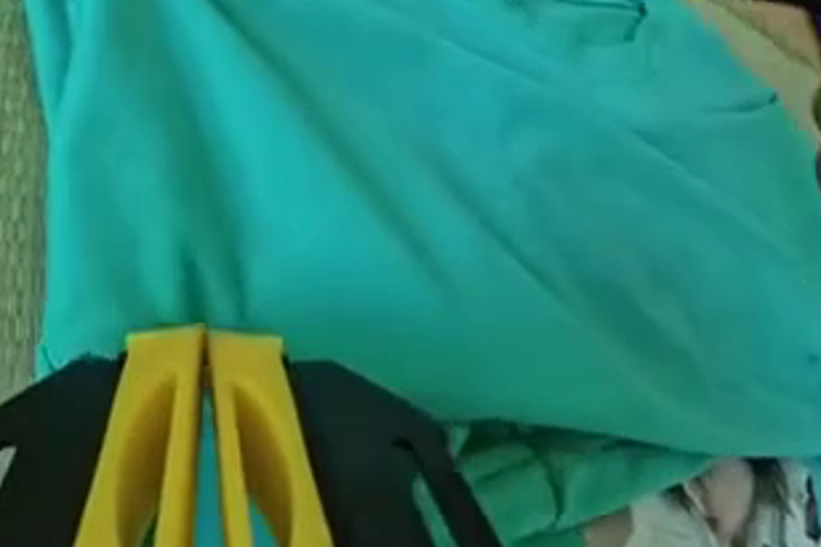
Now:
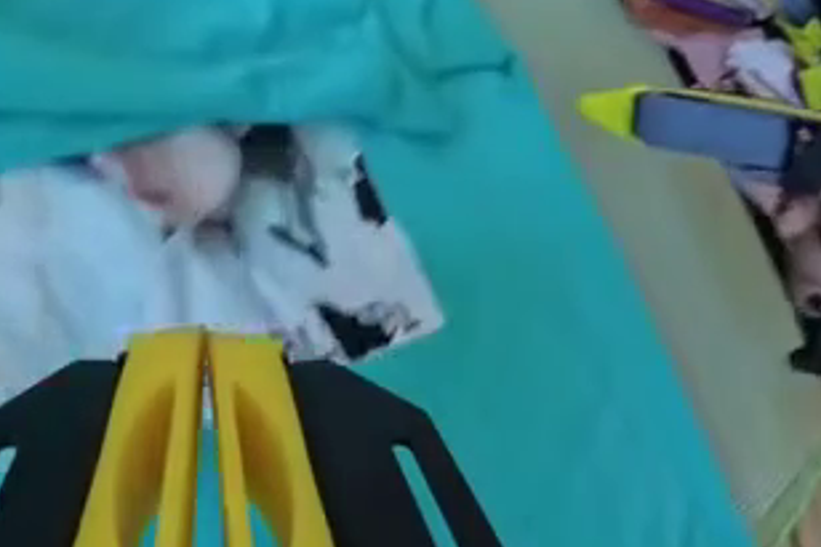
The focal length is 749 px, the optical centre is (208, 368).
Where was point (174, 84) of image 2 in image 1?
[734, 420]
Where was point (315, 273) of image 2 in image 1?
out of view
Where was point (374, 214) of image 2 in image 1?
[815, 532]
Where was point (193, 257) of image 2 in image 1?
out of view
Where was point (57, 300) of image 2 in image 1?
out of view
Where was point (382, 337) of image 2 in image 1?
out of view
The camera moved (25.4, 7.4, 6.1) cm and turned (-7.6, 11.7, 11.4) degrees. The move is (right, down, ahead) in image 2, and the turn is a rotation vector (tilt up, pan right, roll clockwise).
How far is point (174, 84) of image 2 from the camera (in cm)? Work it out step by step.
In image 1: (734, 420)
Lens distortion: too large to triangulate
Depth by eye ≈ 39.3 cm
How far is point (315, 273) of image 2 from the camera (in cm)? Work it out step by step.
In image 1: out of view, so can't triangulate
Depth by eye ≈ 42.9 cm
